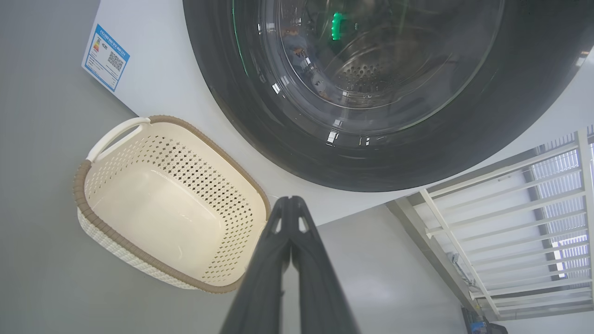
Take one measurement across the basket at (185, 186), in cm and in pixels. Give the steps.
Physical size ≈ 23.0 cm
Edges: (132, 265), (214, 144)
Size in pixels = √((214 - 132)² + (265 - 144)²) = 146 px
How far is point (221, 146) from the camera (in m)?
0.446
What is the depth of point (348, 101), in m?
0.358
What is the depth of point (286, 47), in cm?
32.9
